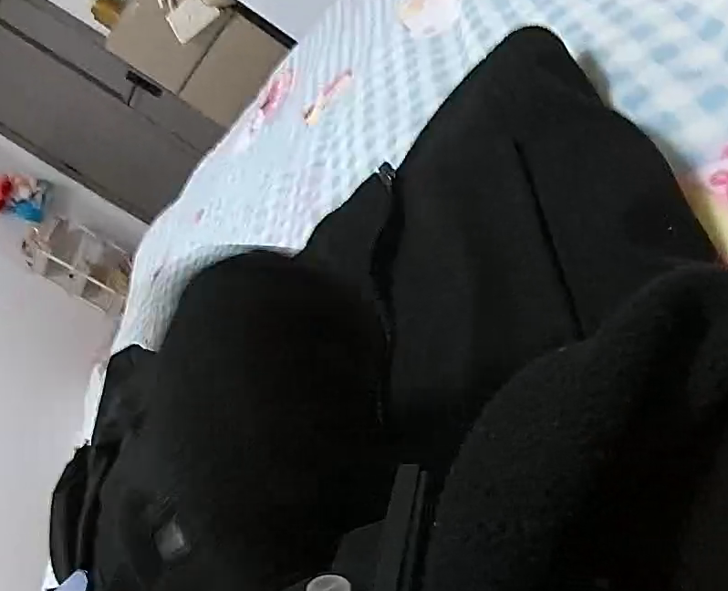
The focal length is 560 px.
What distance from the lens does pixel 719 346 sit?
99 millimetres

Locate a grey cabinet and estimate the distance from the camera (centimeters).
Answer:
[72, 93], 257.4 centimeters

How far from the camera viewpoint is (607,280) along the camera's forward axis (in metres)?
0.174

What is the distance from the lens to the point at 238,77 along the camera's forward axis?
2095 millimetres

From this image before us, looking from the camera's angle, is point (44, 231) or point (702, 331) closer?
point (702, 331)

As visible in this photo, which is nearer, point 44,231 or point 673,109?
point 673,109

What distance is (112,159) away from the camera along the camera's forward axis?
112.77 inches

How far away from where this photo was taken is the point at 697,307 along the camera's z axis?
0.102 metres

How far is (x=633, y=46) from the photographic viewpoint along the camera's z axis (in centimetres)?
26.2

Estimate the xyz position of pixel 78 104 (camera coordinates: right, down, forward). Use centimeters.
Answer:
(-156.0, -103.6, 262.0)

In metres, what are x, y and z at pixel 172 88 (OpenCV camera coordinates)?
(-0.829, -0.876, 2.169)

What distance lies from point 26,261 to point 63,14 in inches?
48.93

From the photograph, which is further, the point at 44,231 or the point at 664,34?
the point at 44,231

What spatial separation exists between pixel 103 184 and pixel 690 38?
328.7 cm

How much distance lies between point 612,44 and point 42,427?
8.609 ft

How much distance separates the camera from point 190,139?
8.909 feet

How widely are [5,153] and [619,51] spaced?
3.404 metres

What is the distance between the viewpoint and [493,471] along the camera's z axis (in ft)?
0.302
